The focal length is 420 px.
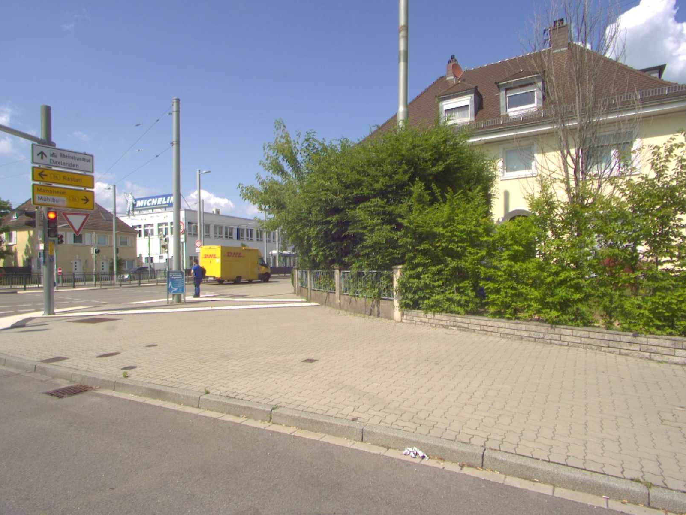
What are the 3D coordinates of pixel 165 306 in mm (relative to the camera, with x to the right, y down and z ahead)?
(-6337, 1678, 14721)

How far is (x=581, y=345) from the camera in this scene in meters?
6.41

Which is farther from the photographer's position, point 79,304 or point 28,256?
point 28,256

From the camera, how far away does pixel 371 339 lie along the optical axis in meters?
7.65

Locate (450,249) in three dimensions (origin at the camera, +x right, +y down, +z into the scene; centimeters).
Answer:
(217, -14, 868)

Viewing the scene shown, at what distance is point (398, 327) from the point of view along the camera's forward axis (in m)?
9.00

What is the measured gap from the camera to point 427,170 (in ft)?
32.9

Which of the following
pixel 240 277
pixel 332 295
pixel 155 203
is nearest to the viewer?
pixel 332 295

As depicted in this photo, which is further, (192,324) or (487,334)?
(192,324)

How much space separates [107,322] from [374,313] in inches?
272

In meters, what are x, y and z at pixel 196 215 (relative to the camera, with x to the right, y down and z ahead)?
(-23.37, -6.47, 66.08)

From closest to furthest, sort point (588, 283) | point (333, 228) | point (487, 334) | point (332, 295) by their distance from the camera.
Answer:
1. point (588, 283)
2. point (487, 334)
3. point (333, 228)
4. point (332, 295)

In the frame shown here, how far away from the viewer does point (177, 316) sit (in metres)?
11.6

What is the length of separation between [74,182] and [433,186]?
11261 mm

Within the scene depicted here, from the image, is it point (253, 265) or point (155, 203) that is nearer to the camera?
point (253, 265)

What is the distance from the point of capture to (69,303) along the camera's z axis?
16.4m

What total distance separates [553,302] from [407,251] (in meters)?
3.45

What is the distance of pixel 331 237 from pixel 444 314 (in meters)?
5.03

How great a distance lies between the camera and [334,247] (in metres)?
12.7

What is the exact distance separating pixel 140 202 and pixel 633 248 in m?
72.4

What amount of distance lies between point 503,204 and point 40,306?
18310 millimetres

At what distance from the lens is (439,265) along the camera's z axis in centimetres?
898

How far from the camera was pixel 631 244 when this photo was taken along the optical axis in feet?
20.4
